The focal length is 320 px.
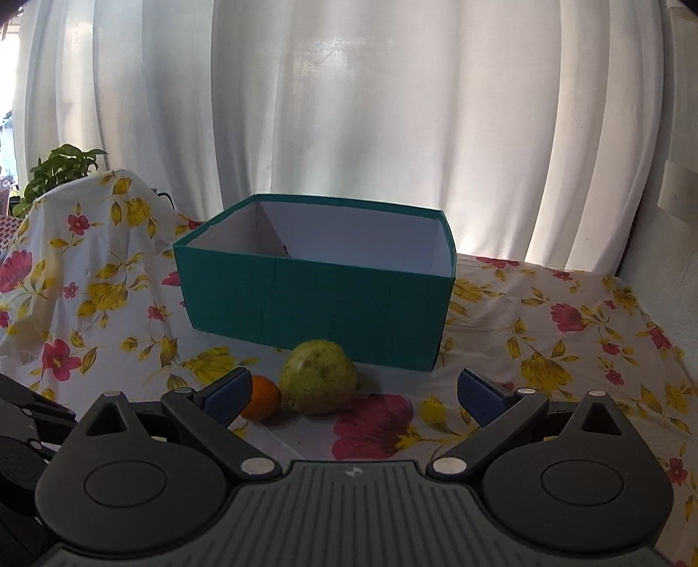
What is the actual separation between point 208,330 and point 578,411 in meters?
0.367

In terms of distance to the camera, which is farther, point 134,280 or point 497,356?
point 134,280

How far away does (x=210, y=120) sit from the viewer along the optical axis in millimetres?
545

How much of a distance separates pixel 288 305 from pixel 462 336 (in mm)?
206

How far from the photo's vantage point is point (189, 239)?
329 mm

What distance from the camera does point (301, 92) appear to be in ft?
1.505

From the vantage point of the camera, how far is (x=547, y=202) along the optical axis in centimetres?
48.3

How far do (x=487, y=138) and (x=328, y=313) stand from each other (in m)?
0.394

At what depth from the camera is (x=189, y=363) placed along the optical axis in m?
0.306

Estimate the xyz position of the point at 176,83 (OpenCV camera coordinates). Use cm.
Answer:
(-35.2, -41.6, 47.3)

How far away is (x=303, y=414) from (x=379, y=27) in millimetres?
540

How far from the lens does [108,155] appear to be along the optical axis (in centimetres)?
58.8

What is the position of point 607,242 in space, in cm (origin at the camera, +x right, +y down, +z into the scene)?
(50.6, -10.1, 49.9)

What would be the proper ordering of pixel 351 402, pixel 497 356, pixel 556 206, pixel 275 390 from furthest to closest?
1. pixel 556 206
2. pixel 497 356
3. pixel 351 402
4. pixel 275 390

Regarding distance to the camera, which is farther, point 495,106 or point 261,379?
point 495,106

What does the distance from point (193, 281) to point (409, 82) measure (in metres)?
0.429

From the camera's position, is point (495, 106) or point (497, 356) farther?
point (495, 106)

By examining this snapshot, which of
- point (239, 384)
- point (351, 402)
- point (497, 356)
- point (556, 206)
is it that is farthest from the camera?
point (556, 206)

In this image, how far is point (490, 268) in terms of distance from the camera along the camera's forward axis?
1.735 feet

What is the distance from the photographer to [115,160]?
601 millimetres

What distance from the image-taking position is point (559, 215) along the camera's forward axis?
0.490 metres

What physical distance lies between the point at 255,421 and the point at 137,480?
229mm

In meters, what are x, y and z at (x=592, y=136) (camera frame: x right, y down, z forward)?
(0.403, -0.265, 0.392)
